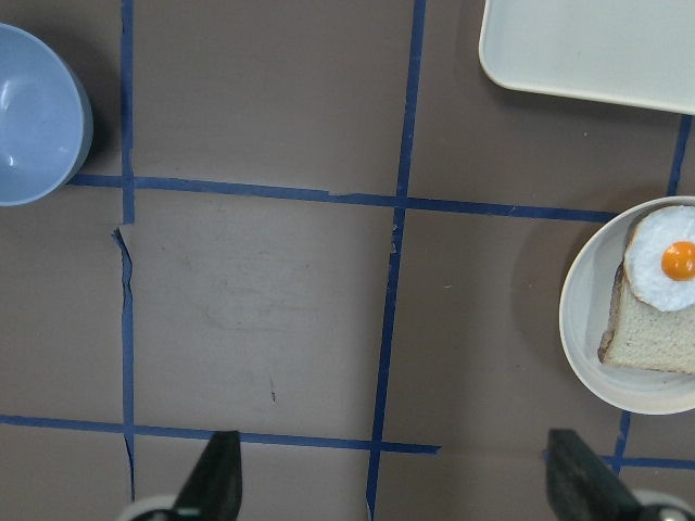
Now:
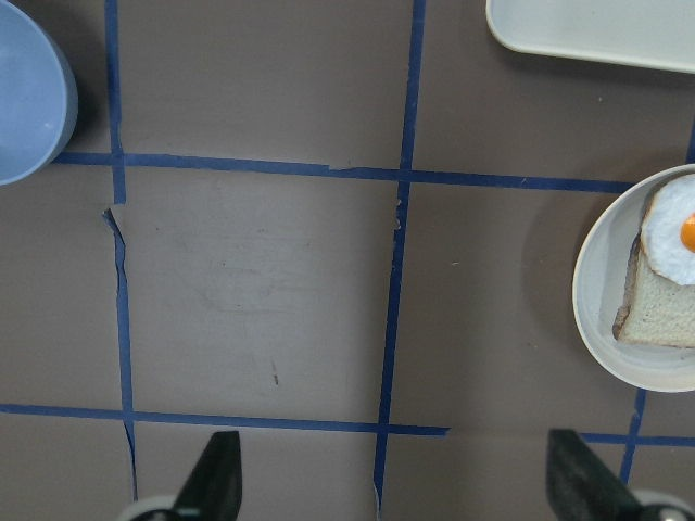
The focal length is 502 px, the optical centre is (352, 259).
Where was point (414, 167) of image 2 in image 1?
[409, 194]
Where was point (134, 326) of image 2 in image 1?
[137, 341]
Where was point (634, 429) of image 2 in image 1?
[619, 450]
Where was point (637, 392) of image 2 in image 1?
[622, 414]
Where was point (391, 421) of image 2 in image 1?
[384, 439]
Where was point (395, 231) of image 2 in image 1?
[391, 255]
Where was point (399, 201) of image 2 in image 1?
[394, 226]
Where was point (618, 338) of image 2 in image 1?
[603, 361]
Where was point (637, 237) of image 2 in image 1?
[621, 264]
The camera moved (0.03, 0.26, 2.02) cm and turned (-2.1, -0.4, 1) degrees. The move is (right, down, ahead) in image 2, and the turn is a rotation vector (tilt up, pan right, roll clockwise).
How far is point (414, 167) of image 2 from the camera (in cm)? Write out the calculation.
Same point in image 1: (409, 194)
Lens distortion: small
Without the rotation = (409, 194) rotated by (2.1, 0.4, -1) degrees = (412, 174)
Parallax in y = 174 - 167 = 7 px, too small to triangulate
Depth by eye ≈ 42.5 cm
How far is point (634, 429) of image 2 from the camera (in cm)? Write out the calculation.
Same point in image 1: (619, 450)
Lens distortion: small
Without the rotation = (619, 450) rotated by (2.1, 0.4, -1) degrees = (623, 425)
Parallax in x = 623 - 634 = -11 px
Pixels from centre = 623 - 352 = 271 px
Depth = (focal length × move right - pixels from centre × move ahead) / parallax = (502 × 0.03 - 271 × 2.02) / (-11) = (15.06 - 547.42) / (-11) = -532.36 / (-11) = 48.4 cm
